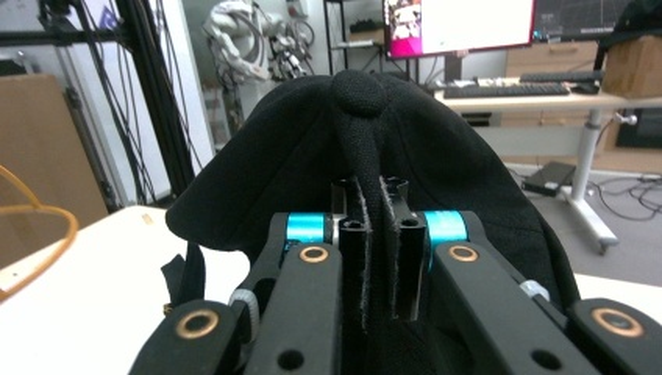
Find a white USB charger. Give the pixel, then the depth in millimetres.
no white USB charger in this image
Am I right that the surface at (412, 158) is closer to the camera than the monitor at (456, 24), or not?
yes
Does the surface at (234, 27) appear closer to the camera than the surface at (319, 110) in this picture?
no
